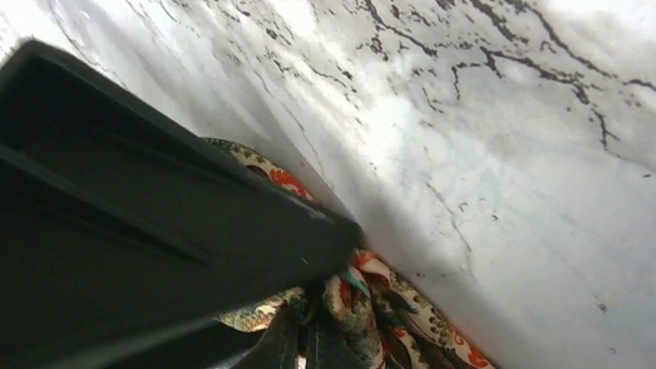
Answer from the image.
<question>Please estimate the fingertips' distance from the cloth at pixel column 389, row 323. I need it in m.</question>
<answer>Looks like 0.031 metres.</answer>
